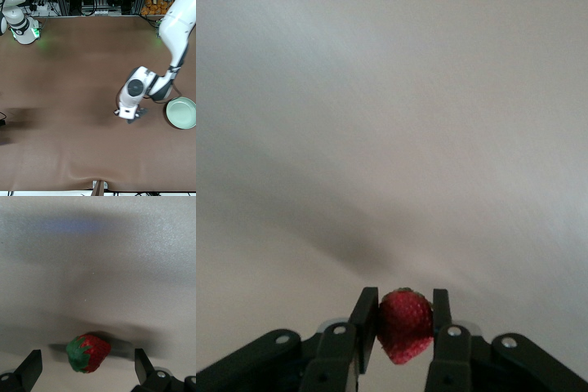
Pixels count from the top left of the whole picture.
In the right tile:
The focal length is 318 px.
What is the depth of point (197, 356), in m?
0.230
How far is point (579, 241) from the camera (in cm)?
21.6
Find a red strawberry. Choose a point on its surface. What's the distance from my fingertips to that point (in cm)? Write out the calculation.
Where the fingertips would meet: pixel (405, 319), depth ≈ 16.4 cm
Red strawberry: pixel (404, 331), depth ≈ 14.3 cm
Forward = object depth - fingertip depth = 14.3 - 16.4 = -2.1 cm
Right of the fingertips ≈ 0.1 cm
Down from the fingertips ≈ -0.2 cm
Distance = √(forward² + right² + down²) = √((-2.1)² + 0.1² + (-0.2)²) = 2.1 cm
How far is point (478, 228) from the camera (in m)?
0.214
